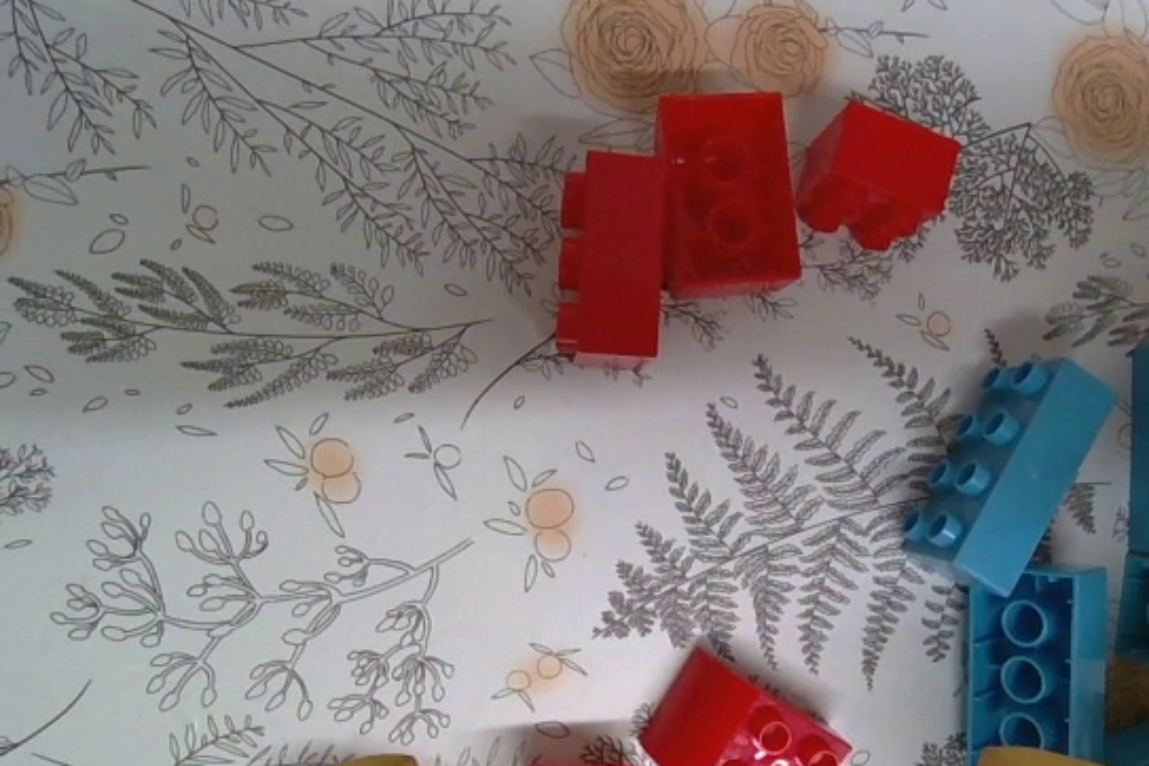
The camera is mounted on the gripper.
Operator: If the camera wanted to lean toward the small blue plastic brick @ 1018,451, which way would it lean, left or right?
Robot: right
Operator: Suppose the small blue plastic brick @ 1018,451 gets bumped leftward in the photo. Does that move it toward the centre?
Robot: yes
